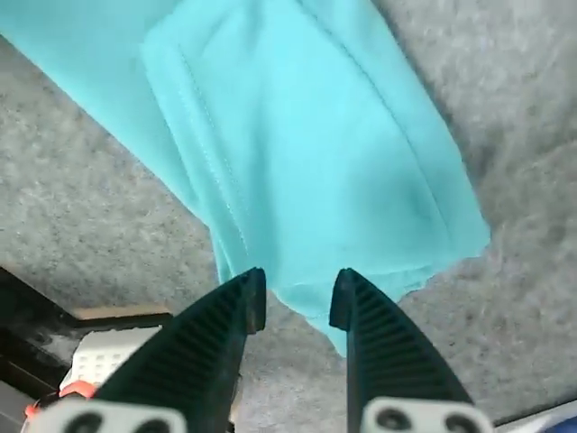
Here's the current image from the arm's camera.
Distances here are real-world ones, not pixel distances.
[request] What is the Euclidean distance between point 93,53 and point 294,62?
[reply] 0.082 m.
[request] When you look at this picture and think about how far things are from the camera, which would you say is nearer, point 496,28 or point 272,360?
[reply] Point 496,28.
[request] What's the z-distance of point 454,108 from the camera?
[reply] 0.169 m.
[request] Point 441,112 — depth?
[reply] 0.170 m.
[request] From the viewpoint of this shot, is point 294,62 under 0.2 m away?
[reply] Yes.
